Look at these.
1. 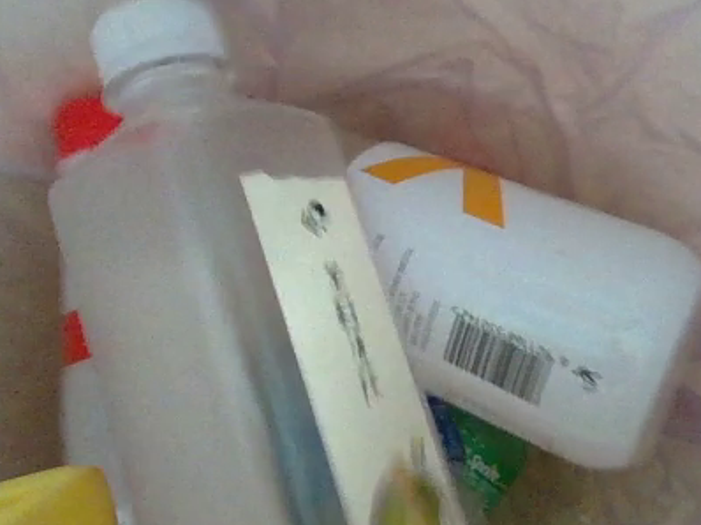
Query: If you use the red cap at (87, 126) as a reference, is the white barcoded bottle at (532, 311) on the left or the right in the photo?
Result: Right
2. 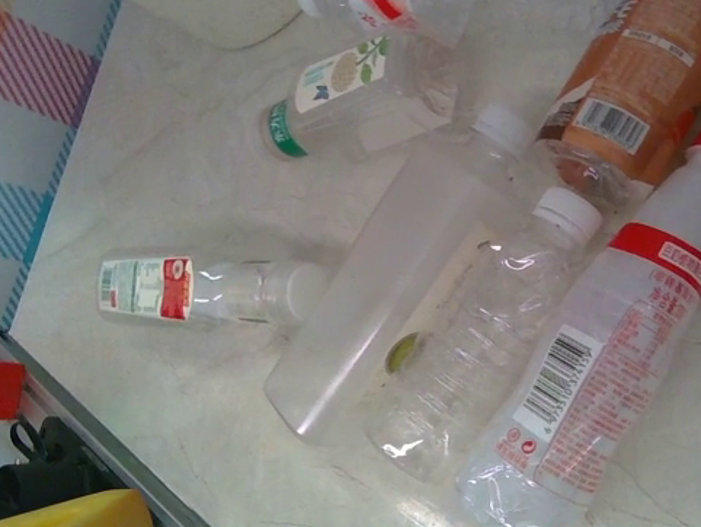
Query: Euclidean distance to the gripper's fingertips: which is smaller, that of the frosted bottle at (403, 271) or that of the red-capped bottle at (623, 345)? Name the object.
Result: The red-capped bottle
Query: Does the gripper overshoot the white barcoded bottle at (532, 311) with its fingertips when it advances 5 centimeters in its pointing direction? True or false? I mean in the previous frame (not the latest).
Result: False
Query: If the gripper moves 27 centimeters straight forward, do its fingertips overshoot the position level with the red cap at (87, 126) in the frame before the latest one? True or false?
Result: True
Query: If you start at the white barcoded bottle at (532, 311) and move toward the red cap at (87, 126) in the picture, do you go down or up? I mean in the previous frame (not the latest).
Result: Up
